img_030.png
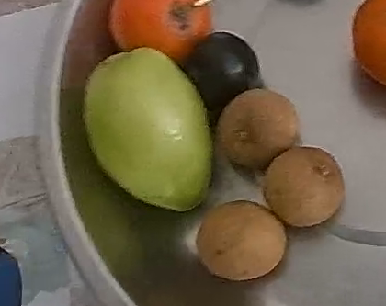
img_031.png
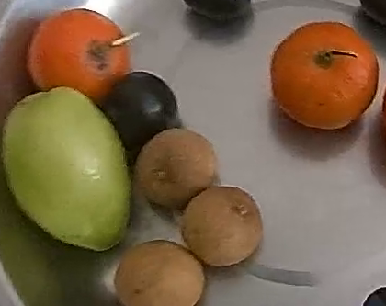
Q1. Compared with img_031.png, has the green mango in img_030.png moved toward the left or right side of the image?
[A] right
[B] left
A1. [A] right

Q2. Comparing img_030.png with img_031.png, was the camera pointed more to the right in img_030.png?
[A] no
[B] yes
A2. [A] no

